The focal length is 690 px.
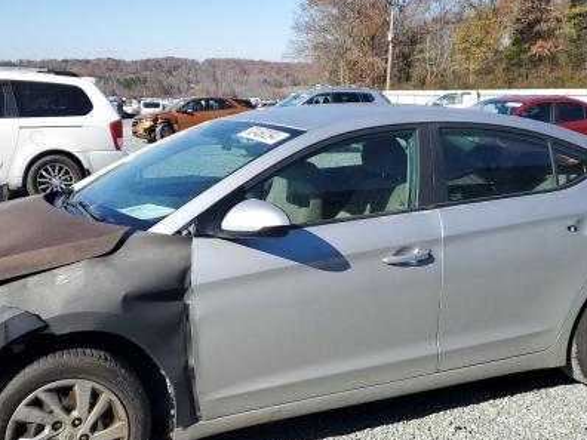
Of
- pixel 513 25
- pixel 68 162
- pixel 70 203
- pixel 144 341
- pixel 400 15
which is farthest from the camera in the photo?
pixel 400 15

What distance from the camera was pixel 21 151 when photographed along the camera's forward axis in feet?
29.5

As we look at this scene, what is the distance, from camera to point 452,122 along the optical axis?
3.57m

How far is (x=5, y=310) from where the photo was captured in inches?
98.7

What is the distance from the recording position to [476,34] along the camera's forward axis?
2448 inches

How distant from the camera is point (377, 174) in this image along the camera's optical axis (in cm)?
335

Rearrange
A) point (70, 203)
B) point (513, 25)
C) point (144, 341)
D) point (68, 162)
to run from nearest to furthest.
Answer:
point (144, 341) → point (70, 203) → point (68, 162) → point (513, 25)

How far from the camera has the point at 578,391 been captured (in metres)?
3.94

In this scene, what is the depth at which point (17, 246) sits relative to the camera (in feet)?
9.06

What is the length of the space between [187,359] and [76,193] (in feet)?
4.53

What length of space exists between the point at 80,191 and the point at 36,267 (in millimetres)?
1170

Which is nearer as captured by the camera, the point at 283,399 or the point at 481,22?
the point at 283,399

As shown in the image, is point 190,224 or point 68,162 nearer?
point 190,224

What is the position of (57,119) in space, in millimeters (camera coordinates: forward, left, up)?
(9144, 3188, 1360)

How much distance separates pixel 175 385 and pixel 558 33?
185 ft

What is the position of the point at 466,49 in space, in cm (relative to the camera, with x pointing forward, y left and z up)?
(6376, -1569, 1554)

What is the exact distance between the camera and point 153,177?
3.56 metres

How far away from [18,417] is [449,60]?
6834 cm

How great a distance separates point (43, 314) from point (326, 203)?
1.34 metres

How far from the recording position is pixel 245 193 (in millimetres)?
2992

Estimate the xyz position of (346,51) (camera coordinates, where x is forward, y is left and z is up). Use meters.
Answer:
(68.60, -5.16, 16.72)

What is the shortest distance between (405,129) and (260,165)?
0.82 metres

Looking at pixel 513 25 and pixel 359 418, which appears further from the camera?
pixel 513 25
